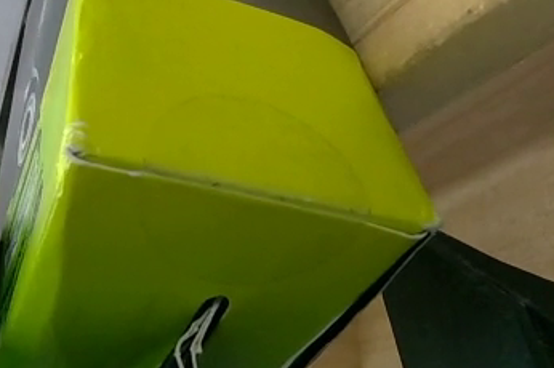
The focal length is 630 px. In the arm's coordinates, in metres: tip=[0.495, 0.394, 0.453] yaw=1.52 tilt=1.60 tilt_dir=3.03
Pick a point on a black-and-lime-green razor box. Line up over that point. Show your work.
Black-and-lime-green razor box: pixel (210, 197)
Where the gripper would land: (239, 230)
Offset right in the image ≈ 0.057 m (measured parallel to the ground, though from here the point appears left of the landing spot)
Offset up in the image ≈ -0.042 m (measured parallel to the ground, though from here the point appears above the landing spot)
Image right, in the arm's axes = (cos(yaw), sin(yaw)) = (cos(1.52), sin(1.52)) = (0.051, 0.999)
Image up, in the arm's axes = (-sin(yaw), cos(yaw)) = (-0.999, 0.051)
Move = offset right × image right + offset up × image up = 0.057 × (0.051, 0.999) + (-0.042) × (-0.999, 0.051) = (0.045, 0.055) m
Target = tip + move = (0.495, 0.394) + (0.045, 0.055) = (0.540, 0.449) m
Distance to move = √(0.045² + 0.055²) = 0.071 m
Lined up before moving (within 0.02 m)? 0.071 ≥ 0.02, so no
